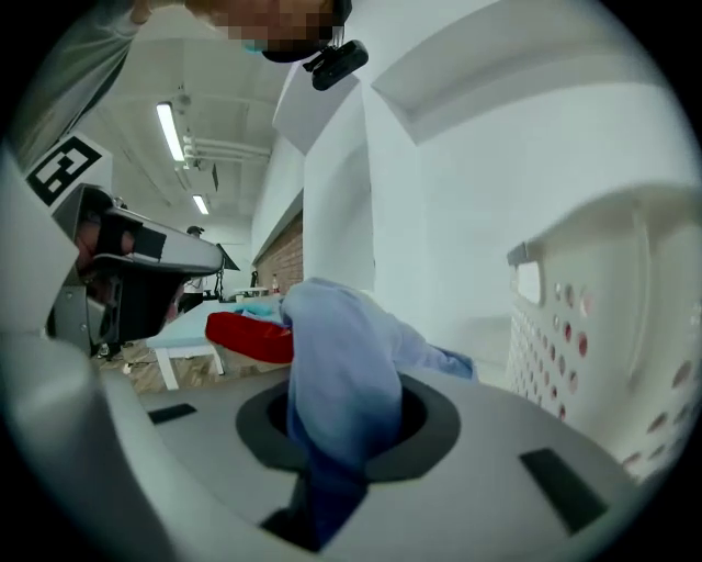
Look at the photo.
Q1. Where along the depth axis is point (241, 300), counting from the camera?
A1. About 101.2 cm from the camera.

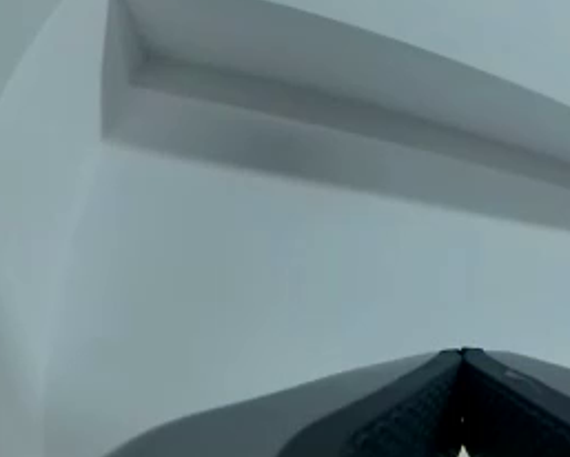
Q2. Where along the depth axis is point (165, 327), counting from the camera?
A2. About 43.8 cm from the camera.

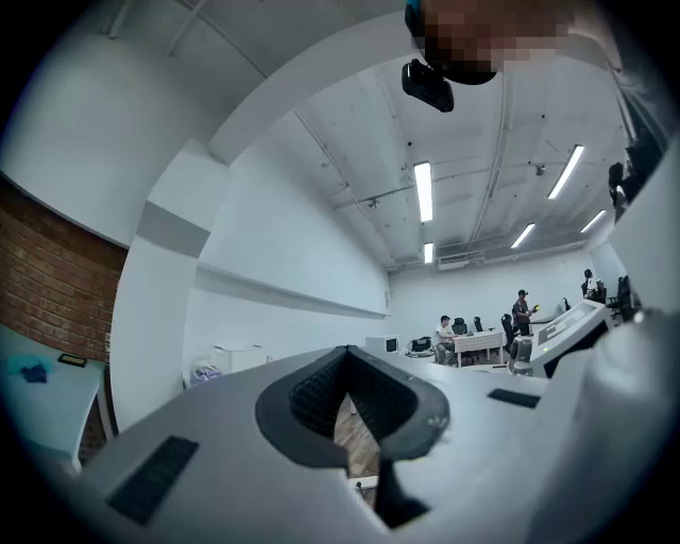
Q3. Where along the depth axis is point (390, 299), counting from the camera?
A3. About 524.7 cm from the camera.

